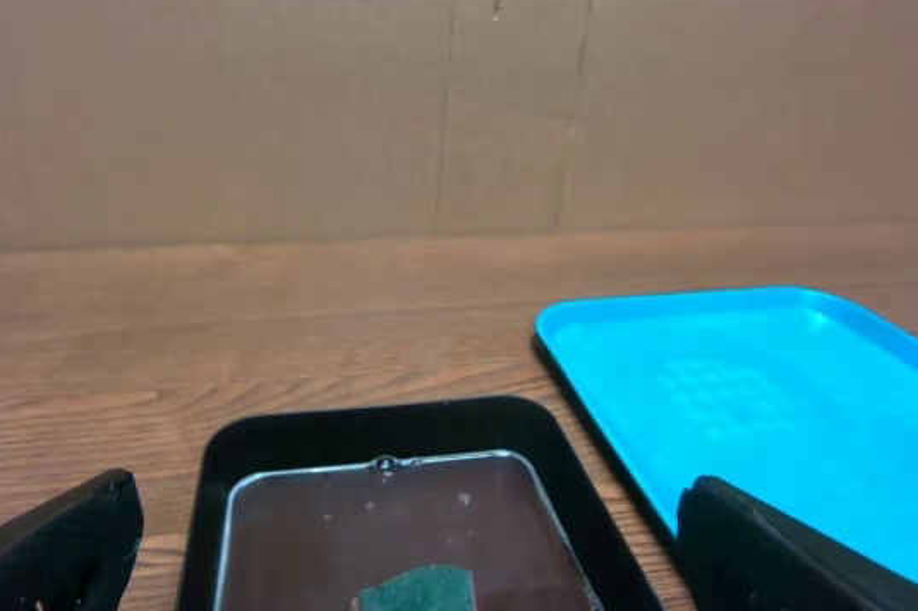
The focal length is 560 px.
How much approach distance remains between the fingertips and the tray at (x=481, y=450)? The tray at (x=481, y=450) is 193 millimeters ahead.
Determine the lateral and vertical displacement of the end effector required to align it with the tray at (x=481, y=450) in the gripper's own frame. Move the gripper 42 millimeters to the right and 156 millimeters down.
